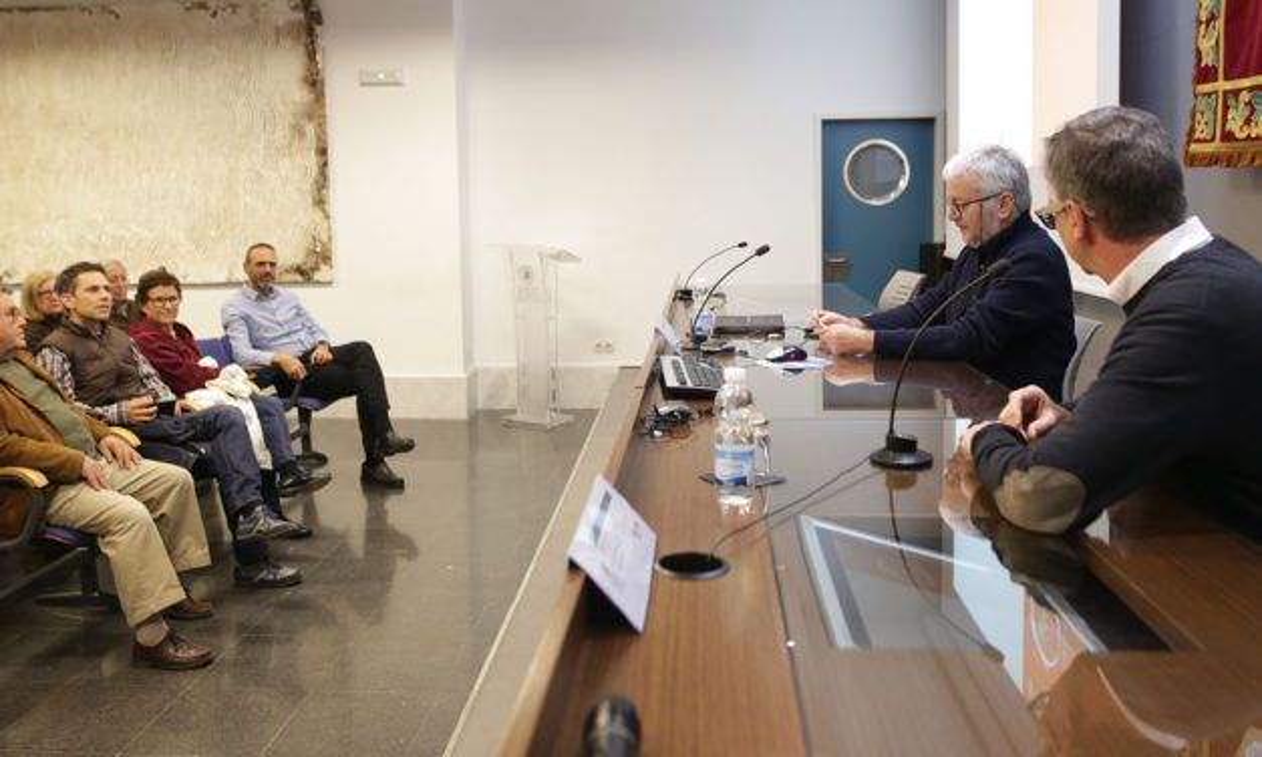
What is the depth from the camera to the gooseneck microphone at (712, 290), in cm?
405.5
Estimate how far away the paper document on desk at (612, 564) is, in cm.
137.6
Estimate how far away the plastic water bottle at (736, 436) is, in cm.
193.8
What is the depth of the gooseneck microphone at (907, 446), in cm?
208.4
